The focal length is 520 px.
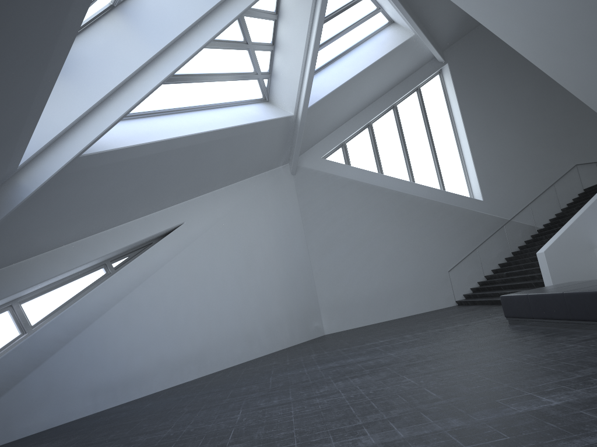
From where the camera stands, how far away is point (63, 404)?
8665mm

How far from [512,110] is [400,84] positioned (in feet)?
17.2

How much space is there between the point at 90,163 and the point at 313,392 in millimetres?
5732

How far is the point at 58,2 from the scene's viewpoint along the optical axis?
3.76 m

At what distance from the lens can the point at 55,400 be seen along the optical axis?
8.56m

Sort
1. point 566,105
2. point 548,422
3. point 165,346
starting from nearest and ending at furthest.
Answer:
1. point 548,422
2. point 165,346
3. point 566,105

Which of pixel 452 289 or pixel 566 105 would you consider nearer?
pixel 452 289

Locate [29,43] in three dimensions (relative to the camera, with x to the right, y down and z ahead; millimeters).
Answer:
(-2064, -1384, 3966)

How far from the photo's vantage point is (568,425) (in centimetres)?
362

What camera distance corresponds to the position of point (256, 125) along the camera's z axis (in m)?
14.3

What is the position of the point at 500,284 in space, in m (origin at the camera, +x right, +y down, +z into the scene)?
(6.62, 2.02, 16.95)

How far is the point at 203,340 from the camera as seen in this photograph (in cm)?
1203

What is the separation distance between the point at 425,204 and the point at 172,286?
11121mm

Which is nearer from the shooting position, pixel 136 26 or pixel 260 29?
pixel 136 26

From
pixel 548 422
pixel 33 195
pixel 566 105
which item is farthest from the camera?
pixel 566 105

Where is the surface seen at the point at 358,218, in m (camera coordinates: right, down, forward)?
(2.13, -0.18, 18.47)

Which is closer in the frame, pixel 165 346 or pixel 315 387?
pixel 315 387

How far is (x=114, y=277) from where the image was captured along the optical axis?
10380mm

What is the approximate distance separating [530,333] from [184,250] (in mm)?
7612

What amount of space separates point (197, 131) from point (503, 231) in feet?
44.3

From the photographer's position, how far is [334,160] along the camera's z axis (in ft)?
63.5

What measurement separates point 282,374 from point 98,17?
6934 mm

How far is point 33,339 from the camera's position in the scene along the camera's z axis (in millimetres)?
8605
